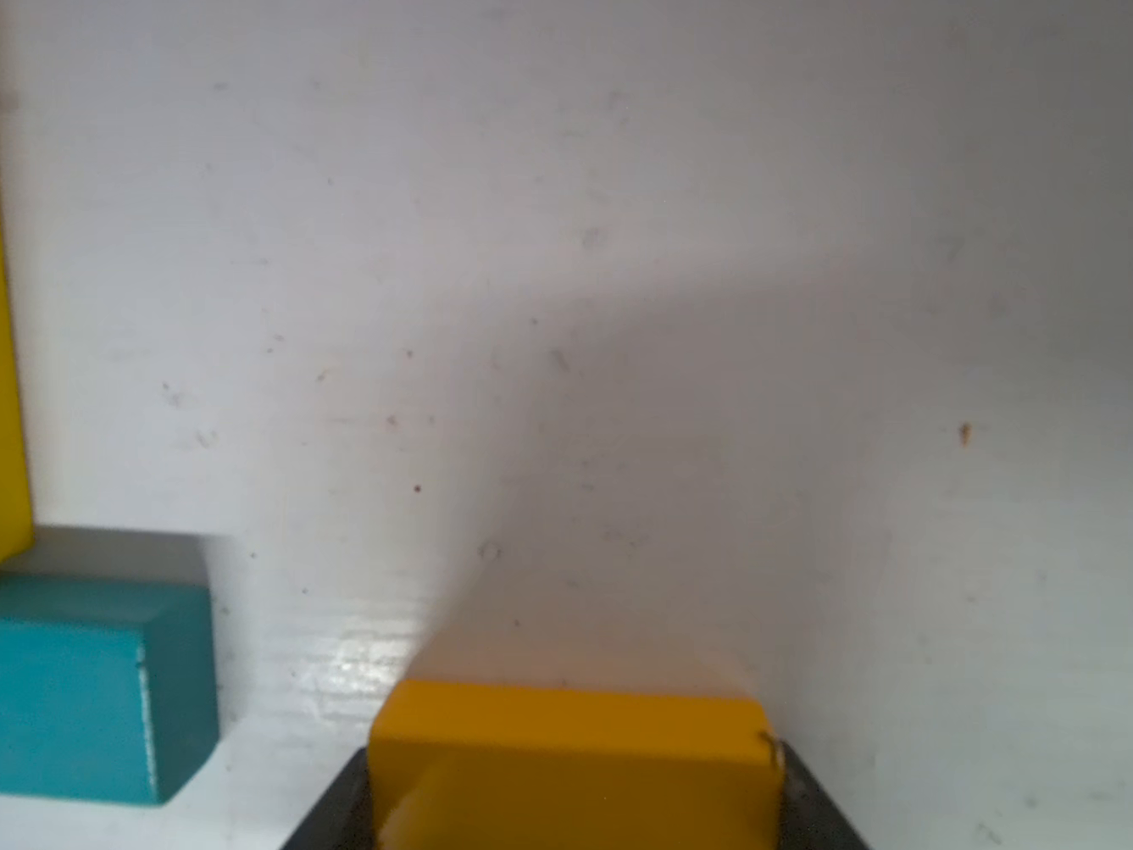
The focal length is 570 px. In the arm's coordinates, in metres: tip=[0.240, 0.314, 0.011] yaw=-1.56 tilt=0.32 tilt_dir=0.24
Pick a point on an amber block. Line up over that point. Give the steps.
Amber block: at (572, 805)
Spot straight below the gripper: (560, 776)
Offset right in the image ≈ 0.002 m
Offset up in the image ≈ 0.006 m (measured in the arm's xy plane; from this camera angle, the point appears below the landing spot)
Image right, in the arm's axes = (cos(yaw), sin(yaw)) = (cos(-1.56), sin(-1.56)) = (0.011, -1.000)
Image up, in the arm's axes = (-sin(yaw), cos(yaw)) = (1.000, 0.011)
Move = offset right × image right + offset up × image up = 0.002 × (0.011, -1.000) + 0.006 × (1.000, 0.011) = (0.006, -0.002) m
Goal = tip + move = (0.240, 0.314) + (0.006, -0.002) = (0.246, 0.312) m
Length of the move = √(0.006² + (-0.002)²) = 0.006 m
Lined up before the move (within 0.02 m)? 0.006 < 0.02, so yes
